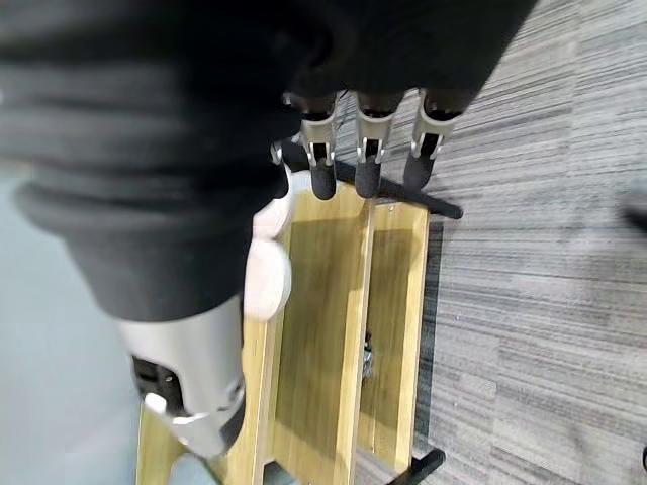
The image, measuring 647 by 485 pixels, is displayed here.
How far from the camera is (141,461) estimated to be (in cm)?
50.6

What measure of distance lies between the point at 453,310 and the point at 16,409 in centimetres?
76.4

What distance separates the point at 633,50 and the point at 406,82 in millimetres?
736

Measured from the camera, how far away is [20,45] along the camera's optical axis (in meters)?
0.037

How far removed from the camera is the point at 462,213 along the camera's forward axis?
0.700 metres

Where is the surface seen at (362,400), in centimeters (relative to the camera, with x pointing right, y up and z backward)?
(12.5, -31.6, -71.9)

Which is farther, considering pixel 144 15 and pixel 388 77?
pixel 388 77

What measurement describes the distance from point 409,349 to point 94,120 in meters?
0.700

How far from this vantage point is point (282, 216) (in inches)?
14.85

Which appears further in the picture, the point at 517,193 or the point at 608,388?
the point at 517,193

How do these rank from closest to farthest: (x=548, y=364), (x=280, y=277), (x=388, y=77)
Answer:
(x=388, y=77)
(x=280, y=277)
(x=548, y=364)

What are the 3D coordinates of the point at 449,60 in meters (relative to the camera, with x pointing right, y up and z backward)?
(0.029, 0.041, -0.064)

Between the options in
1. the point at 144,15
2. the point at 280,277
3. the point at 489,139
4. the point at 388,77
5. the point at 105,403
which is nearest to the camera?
the point at 144,15

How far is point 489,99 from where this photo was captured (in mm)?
670

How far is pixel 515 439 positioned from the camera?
23.46 inches

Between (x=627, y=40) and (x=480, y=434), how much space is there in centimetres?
75.1

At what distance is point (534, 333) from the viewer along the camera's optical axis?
587 millimetres

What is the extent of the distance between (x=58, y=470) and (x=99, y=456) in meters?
0.052

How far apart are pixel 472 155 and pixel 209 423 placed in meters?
0.775

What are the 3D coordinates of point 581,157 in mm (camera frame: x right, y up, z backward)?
(478, 180, -550)

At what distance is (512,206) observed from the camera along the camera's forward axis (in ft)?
2.062

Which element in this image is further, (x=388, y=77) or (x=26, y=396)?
(x=26, y=396)

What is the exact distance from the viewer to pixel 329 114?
0.405 ft
